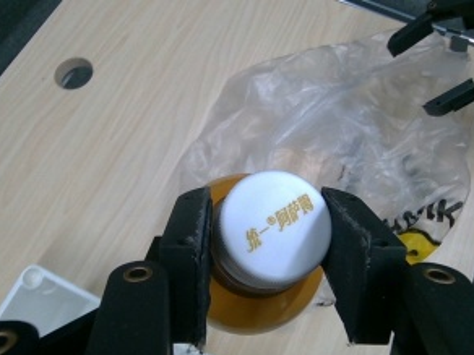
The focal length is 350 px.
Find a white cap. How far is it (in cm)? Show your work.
Position in the image: (271, 229)
Edge pixels: (273, 172), (273, 289)
Size in the image = 289 - 172 = 117 px
Physical size ~ 3.0 cm
Distance = focal length * physical size / size in the image = 350 * 3.0 / 117 = 9.0 cm
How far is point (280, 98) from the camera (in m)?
0.389
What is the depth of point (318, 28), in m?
0.459
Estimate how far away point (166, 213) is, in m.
0.383
